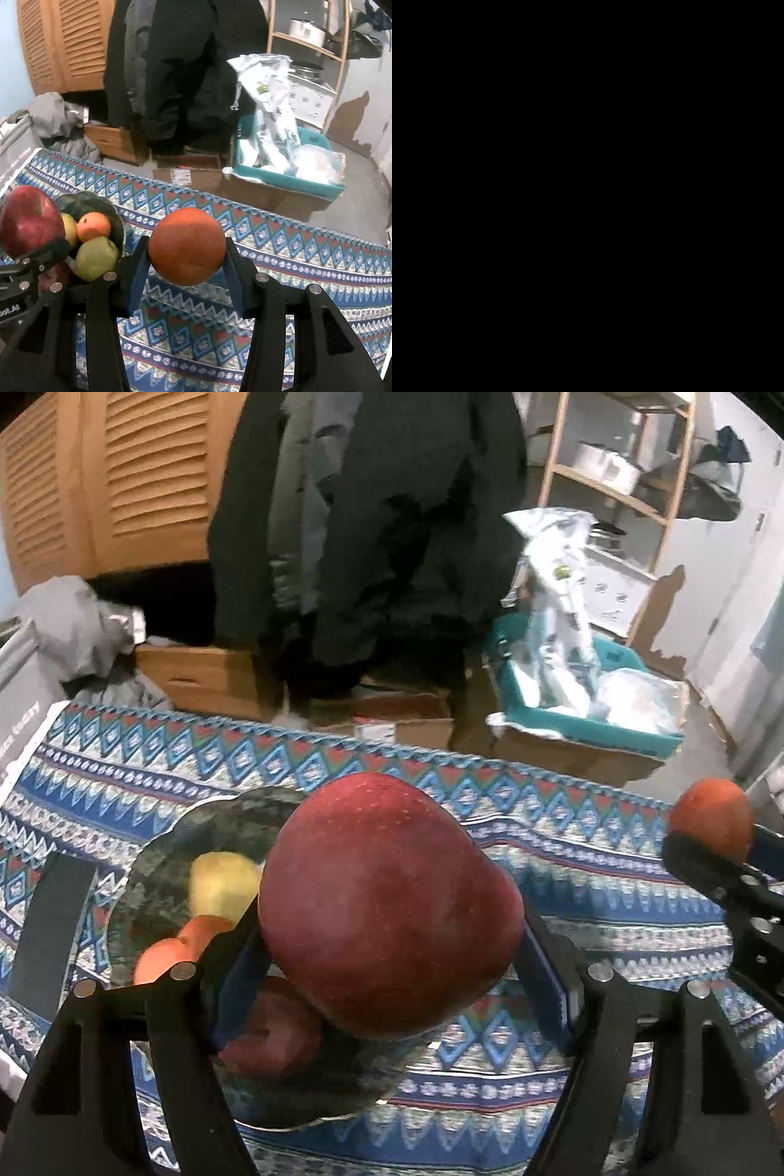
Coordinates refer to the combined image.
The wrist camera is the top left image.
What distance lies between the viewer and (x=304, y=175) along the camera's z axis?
461 mm

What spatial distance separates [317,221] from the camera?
77.6 centimetres

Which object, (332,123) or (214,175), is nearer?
(214,175)

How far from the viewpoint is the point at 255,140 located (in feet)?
1.677

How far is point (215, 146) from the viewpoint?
830mm

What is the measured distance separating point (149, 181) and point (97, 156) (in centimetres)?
69.6

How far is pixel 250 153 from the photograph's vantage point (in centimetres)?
53.2

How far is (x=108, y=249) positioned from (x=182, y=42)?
0.490 m

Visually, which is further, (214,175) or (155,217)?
(214,175)

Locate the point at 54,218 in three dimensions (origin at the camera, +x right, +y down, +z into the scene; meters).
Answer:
(-0.125, 0.020, 0.130)

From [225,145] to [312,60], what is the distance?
25.95 inches

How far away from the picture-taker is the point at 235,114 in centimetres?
53.9

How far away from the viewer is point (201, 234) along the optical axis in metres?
0.094

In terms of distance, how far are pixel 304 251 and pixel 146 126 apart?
534 millimetres

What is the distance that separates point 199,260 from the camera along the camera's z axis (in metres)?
0.092

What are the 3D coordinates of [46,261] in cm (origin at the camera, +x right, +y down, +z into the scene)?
(-11.1, 5.0, 10.0)
